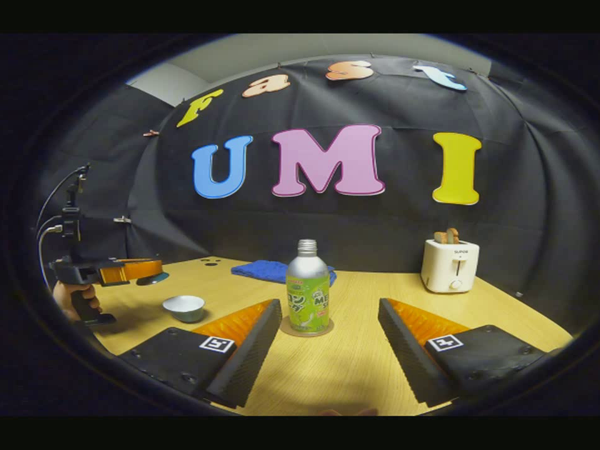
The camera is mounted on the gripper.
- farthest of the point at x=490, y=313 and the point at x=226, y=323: The point at x=490, y=313
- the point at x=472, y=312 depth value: 29.4cm
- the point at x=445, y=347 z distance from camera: 5.5cm
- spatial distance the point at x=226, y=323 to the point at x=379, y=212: 67.4cm
